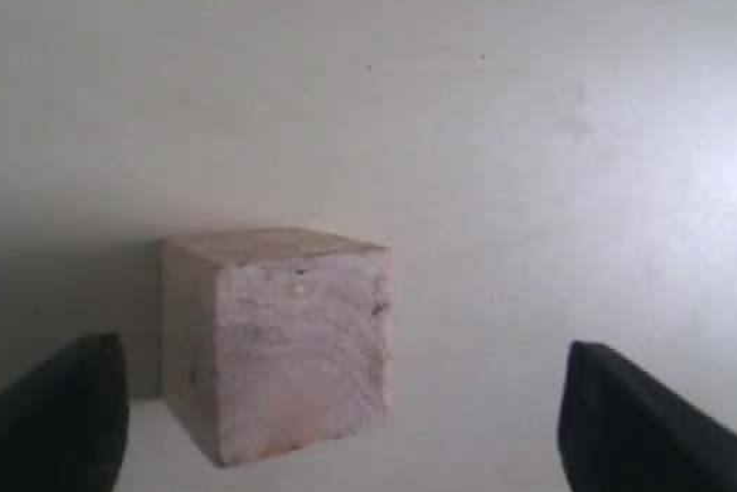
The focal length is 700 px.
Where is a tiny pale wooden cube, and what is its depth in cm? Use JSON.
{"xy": [278, 312], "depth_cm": 13.7}
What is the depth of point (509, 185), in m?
0.218
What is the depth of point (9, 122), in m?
0.148
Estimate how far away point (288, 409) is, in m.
0.140
